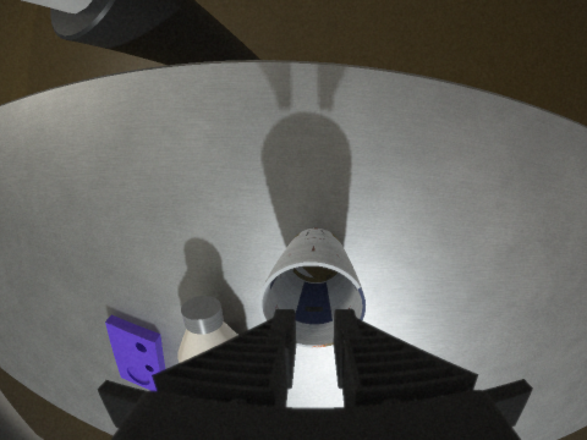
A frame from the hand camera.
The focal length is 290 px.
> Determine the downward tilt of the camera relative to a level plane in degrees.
70°
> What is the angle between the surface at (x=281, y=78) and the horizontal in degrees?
0°
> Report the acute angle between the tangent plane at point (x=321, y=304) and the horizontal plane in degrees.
83°
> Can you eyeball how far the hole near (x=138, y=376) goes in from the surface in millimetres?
4 millimetres
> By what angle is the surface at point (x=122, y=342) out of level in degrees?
0°
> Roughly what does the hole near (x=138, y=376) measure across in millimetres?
30 millimetres
